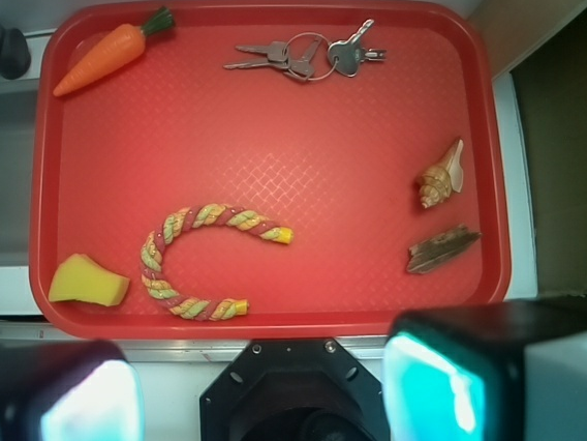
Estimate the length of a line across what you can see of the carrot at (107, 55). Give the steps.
Actual size ≈ 12.9 cm
Edge pixels: (53, 90), (172, 14)
Size in pixels = sqrt((172 - 53)^2 + (90 - 14)^2) = 141 px
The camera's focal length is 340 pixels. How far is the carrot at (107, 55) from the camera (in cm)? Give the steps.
Distance from the camera = focal length * actual size / size in pixels = 340 * 12.9 / 141 = 31.1 cm
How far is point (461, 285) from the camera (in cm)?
29.7
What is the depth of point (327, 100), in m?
0.312
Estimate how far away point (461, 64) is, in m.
0.317
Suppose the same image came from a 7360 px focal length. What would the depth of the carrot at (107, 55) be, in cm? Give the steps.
Distance from the camera = focal length * actual size / size in pixels = 7360 * 12.9 / 141 = 673.4 cm
